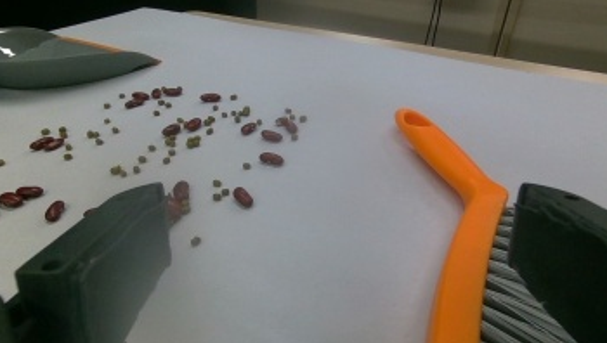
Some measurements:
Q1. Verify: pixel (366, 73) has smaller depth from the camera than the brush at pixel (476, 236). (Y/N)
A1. N

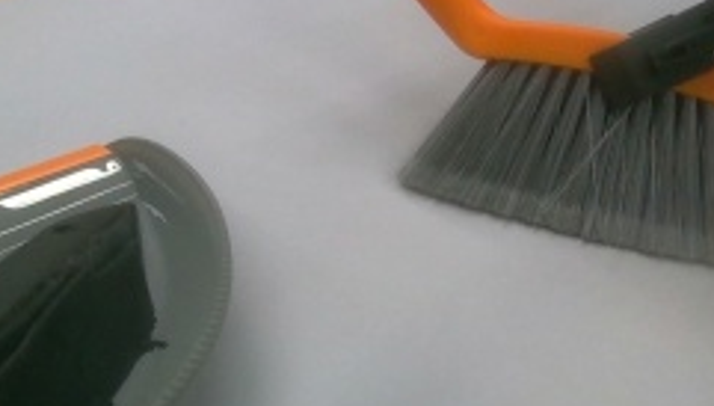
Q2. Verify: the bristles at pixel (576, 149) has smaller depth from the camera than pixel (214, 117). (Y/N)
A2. Y

